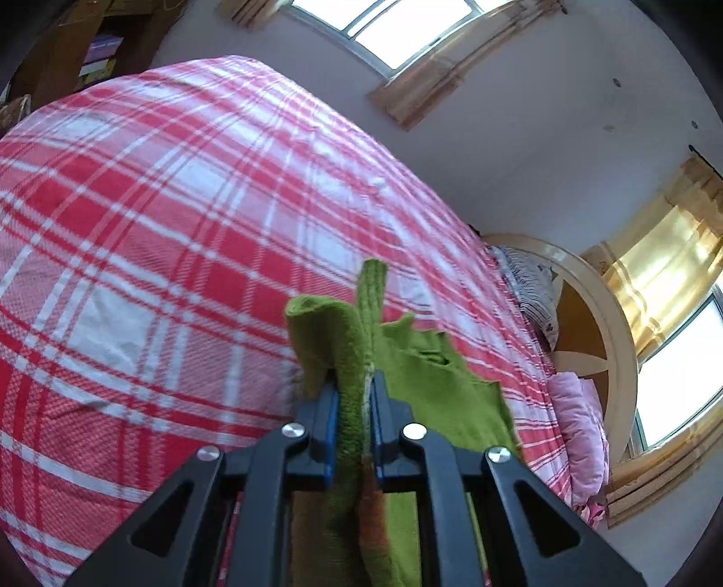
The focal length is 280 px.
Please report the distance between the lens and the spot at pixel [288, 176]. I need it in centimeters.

33.6 cm

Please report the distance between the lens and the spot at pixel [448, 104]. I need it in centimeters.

148.8 cm

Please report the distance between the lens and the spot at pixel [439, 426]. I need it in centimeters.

24.7 cm

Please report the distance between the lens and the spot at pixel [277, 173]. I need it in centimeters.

32.1 cm

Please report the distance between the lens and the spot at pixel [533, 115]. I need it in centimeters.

146.5 cm

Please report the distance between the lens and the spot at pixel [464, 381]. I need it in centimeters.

31.6 cm

